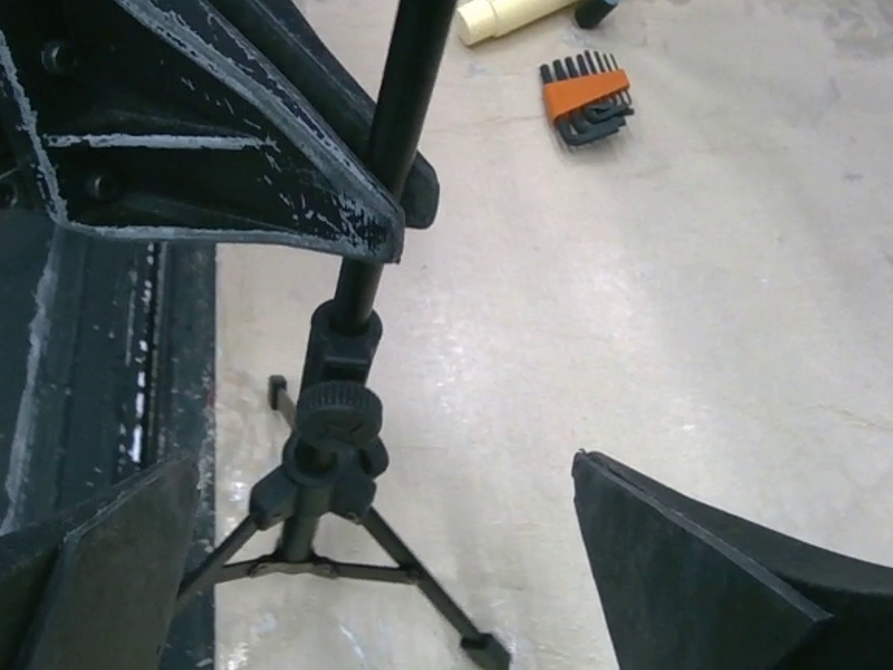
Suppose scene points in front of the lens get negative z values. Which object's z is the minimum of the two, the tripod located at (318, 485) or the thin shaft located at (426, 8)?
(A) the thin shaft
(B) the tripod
B
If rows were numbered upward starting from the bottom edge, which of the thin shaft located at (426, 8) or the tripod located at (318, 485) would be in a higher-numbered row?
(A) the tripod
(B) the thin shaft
B
